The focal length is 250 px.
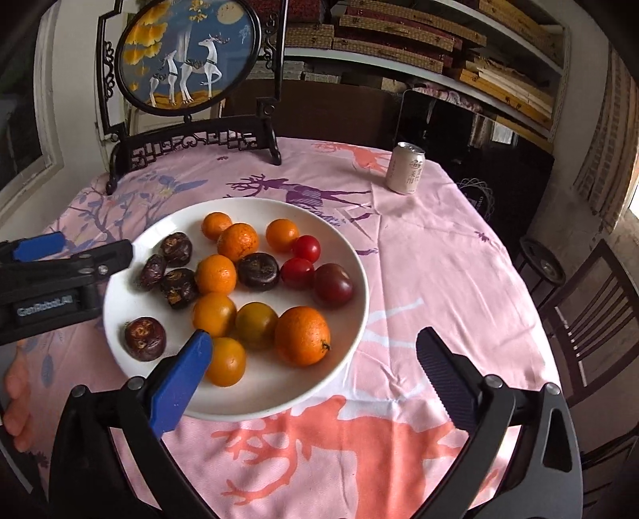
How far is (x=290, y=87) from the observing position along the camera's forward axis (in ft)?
3.051

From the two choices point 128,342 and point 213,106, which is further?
point 213,106

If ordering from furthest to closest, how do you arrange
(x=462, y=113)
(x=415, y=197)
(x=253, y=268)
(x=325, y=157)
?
(x=462, y=113) → (x=325, y=157) → (x=415, y=197) → (x=253, y=268)

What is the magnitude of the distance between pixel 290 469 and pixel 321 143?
2.131 feet

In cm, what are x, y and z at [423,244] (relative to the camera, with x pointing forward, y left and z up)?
(31.9, -14.9, 2.2)

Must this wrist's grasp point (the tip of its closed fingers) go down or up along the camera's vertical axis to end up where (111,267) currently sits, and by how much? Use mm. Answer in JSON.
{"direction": "up", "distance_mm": 33}

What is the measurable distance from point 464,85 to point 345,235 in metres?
1.190

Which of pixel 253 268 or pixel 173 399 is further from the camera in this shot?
pixel 253 268

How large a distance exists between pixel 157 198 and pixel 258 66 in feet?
3.389

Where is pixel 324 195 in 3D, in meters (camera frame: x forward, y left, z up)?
(0.383, -0.014, 0.103)

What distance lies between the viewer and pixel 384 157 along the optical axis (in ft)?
1.885

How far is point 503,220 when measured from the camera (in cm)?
105.6

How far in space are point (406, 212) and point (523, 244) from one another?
1.086m

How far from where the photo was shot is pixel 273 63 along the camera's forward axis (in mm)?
376

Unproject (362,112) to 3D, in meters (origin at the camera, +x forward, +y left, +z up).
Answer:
(0.963, -0.213, 0.678)

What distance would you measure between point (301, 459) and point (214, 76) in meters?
0.593

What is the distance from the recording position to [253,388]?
163mm

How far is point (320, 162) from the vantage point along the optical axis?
0.495 m

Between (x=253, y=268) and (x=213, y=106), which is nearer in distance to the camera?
(x=253, y=268)

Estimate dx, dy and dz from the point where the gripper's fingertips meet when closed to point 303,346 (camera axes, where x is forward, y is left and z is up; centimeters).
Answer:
(3.3, 1.0, -2.3)

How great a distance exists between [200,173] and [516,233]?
1.530 metres

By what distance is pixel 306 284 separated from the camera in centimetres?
23.2

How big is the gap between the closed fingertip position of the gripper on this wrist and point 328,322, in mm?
85

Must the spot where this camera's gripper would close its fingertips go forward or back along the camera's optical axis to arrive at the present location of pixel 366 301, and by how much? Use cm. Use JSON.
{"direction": "forward", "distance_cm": 7.6}

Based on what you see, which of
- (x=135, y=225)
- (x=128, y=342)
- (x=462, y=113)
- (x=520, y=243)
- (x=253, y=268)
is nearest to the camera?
(x=128, y=342)

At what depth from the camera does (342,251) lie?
255 millimetres

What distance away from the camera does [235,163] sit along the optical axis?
455 mm
